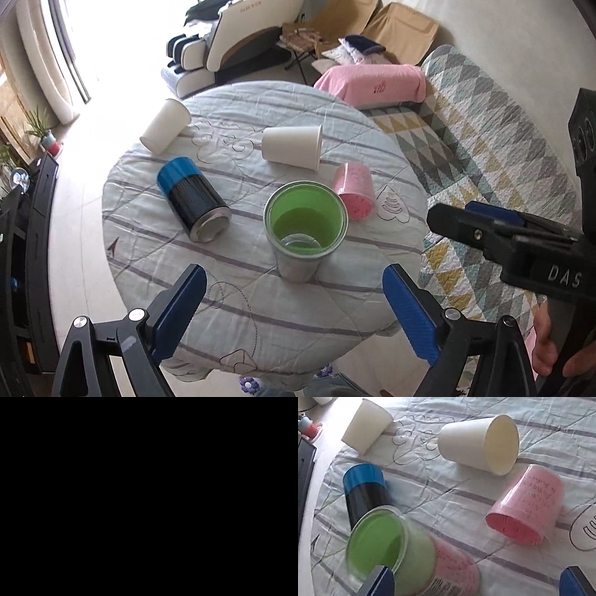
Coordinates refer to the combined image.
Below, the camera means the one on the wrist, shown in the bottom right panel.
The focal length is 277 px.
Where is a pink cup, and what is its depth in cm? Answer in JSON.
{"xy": [524, 506], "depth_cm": 24.9}
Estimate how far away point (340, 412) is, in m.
2.11
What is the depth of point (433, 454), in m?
0.40
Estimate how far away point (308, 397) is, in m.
2.30
